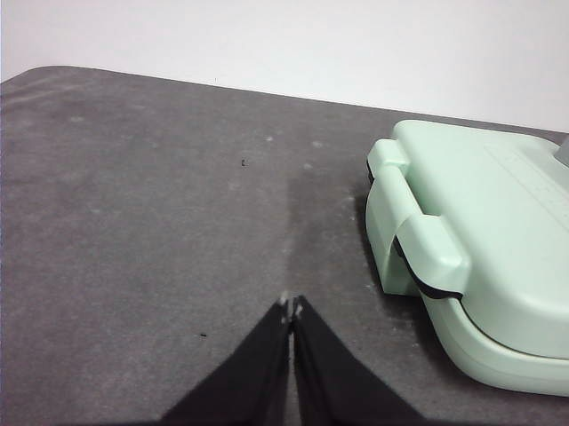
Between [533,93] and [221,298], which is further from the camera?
[533,93]

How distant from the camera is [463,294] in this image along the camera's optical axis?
0.743ft

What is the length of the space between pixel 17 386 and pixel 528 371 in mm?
271

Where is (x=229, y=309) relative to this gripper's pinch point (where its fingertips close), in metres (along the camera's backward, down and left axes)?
(-0.153, 0.036, 0.043)

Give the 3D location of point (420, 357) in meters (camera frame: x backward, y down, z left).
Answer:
(-0.263, 0.094, -0.084)

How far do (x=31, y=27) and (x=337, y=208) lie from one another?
1.914 ft

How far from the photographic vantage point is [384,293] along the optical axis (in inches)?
12.17

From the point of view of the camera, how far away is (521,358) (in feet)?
0.695

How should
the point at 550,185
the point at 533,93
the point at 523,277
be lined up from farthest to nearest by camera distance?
the point at 533,93, the point at 550,185, the point at 523,277

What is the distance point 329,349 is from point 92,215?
0.312m

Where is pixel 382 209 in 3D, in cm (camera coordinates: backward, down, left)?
(-30.6, -0.3, -6.9)

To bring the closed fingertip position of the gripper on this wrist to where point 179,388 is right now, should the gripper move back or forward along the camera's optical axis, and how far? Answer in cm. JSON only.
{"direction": "forward", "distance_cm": 10.0}

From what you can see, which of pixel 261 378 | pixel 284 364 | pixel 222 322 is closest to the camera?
pixel 261 378

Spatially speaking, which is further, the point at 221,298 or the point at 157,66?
the point at 157,66

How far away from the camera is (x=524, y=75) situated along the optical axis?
68.7 centimetres

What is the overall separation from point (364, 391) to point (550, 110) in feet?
2.683

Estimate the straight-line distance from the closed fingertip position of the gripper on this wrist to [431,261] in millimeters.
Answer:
130

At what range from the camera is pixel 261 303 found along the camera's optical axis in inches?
11.18

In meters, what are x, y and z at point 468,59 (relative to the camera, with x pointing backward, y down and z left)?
(-0.672, -0.255, -0.294)

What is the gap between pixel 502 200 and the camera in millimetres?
269

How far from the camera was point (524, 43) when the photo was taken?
25.86 inches

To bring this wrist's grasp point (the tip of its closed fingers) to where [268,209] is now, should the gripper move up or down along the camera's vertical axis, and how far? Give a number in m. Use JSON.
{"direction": "up", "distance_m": 0.033}

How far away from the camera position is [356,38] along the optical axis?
652 millimetres

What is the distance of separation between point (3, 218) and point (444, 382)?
34.6cm

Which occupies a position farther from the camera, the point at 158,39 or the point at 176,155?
the point at 158,39

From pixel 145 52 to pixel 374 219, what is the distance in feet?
1.722

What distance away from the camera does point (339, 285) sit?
0.311 m
